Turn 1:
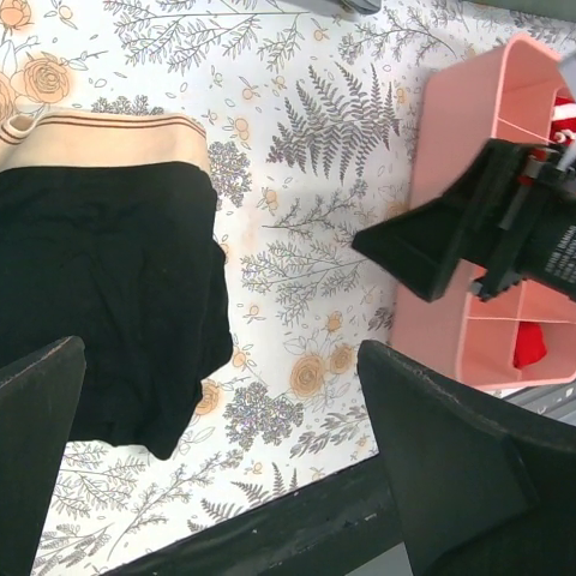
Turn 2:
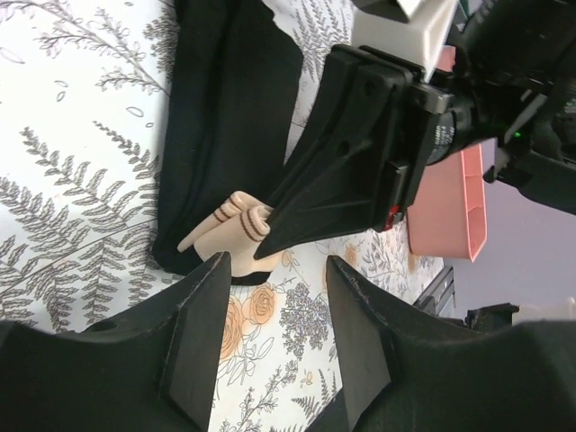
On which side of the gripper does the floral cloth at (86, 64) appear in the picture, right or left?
left
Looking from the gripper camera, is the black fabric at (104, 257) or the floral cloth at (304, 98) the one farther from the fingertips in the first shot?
the floral cloth
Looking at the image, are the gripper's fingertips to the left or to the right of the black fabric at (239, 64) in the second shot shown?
right
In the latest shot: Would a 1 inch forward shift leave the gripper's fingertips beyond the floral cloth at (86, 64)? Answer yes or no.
no
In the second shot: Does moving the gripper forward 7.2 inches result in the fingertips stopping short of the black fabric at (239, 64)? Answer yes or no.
no
